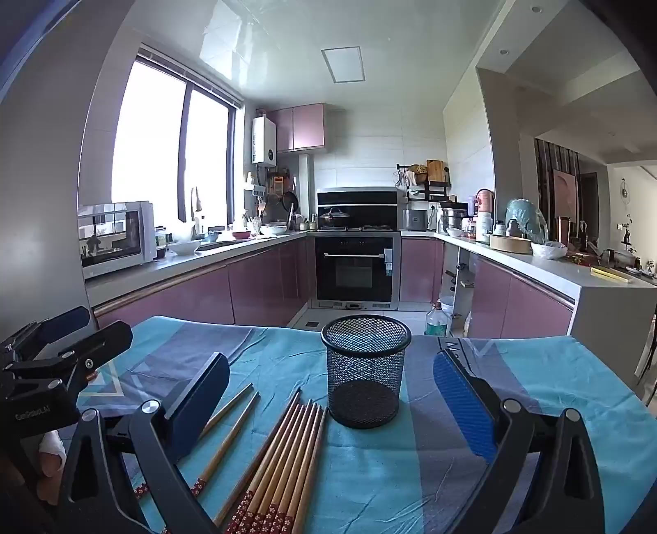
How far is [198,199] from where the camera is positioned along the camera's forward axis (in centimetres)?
131.0

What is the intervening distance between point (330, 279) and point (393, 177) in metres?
1.364

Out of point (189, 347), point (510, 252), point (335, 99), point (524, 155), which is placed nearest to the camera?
point (189, 347)

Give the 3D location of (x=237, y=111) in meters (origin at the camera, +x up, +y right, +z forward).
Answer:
(1.755, -0.941, 1.980)

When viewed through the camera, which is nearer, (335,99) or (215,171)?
(215,171)

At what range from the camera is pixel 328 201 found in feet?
8.858

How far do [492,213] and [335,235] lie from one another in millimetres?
1410

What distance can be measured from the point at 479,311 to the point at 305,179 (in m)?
2.331

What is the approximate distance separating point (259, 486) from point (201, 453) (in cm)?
7.4

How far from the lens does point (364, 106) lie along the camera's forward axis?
2358 mm

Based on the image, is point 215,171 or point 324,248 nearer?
point 215,171

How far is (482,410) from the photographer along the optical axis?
2.50 inches

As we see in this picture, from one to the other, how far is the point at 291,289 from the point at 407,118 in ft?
7.666

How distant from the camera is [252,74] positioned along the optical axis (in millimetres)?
1556

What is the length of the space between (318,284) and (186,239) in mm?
1405

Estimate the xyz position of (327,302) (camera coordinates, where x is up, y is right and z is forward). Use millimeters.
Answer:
(-182, -29, 2551)

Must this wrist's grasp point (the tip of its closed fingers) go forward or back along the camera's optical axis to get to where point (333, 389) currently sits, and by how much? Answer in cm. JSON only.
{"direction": "forward", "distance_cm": 11.3}

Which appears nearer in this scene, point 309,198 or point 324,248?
point 324,248

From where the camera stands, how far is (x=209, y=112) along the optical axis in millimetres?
1661

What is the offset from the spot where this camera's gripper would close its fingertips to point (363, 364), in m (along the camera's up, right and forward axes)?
(-0.032, 0.027, 0.081)

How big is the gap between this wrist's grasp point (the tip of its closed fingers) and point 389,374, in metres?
0.117

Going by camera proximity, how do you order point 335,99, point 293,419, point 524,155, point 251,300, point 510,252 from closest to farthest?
point 293,419 → point 510,252 → point 251,300 → point 524,155 → point 335,99

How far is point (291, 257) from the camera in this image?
2126 millimetres

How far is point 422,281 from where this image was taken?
2.317m

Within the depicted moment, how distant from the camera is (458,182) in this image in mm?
2198

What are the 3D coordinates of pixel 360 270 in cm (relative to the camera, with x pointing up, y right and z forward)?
(14.1, 28.7, 240.6)

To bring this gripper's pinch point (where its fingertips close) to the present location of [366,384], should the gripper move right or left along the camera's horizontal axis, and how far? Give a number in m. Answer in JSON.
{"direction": "right", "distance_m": 0.032}
